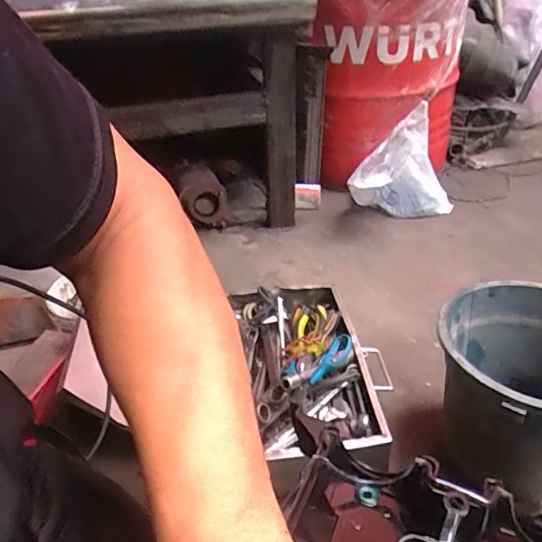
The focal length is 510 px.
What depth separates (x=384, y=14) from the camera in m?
1.31

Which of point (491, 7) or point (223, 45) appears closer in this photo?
point (223, 45)

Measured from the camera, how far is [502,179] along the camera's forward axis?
167.0 centimetres

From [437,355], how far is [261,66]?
87.8 centimetres

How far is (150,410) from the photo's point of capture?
0.863ft

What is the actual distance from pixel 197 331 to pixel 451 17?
1349 mm

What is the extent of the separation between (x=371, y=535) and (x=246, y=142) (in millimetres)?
1111

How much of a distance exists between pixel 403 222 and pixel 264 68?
570mm

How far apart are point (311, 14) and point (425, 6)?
1.637 ft

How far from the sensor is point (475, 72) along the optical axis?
198.8 cm

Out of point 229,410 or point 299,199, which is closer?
point 229,410

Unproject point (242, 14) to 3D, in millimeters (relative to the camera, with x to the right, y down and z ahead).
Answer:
(-64, -588, 1168)

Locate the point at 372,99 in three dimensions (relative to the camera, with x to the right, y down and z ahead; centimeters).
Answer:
(28.6, -48.2, 142.6)

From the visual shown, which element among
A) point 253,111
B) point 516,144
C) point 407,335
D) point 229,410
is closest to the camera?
point 229,410

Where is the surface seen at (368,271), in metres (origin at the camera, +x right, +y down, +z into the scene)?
(0.241, 0.000, 1.253)

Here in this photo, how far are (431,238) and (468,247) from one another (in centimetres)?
10.9

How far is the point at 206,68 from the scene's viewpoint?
5.008 feet

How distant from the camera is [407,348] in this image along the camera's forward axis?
1025 millimetres

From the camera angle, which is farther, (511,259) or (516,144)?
(516,144)

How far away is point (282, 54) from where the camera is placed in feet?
4.16

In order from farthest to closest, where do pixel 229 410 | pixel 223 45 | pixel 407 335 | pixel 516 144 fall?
pixel 516 144 → pixel 223 45 → pixel 407 335 → pixel 229 410

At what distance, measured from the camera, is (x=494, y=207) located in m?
1.49

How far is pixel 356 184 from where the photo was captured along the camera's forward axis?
52.28 inches
